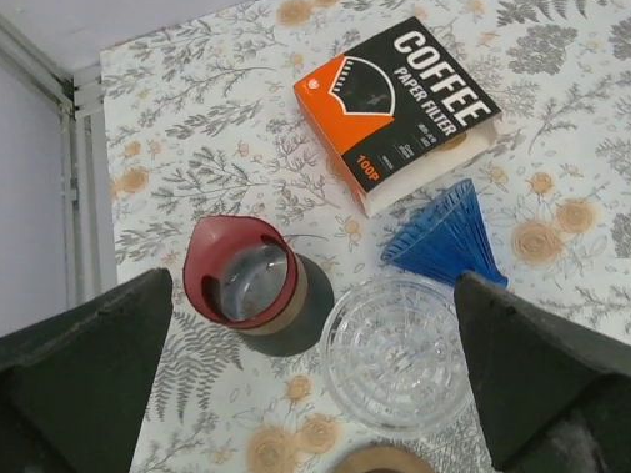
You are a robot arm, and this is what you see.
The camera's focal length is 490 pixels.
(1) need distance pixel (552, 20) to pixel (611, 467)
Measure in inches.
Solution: 20.2 inches.
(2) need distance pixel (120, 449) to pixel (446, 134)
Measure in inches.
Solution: 13.4 inches.
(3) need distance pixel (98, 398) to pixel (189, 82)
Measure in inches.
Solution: 19.2 inches.
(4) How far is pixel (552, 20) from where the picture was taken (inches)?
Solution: 18.7 inches.
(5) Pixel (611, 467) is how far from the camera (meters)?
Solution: 0.071 meters.
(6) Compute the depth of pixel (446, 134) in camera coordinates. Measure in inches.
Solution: 15.3 inches.
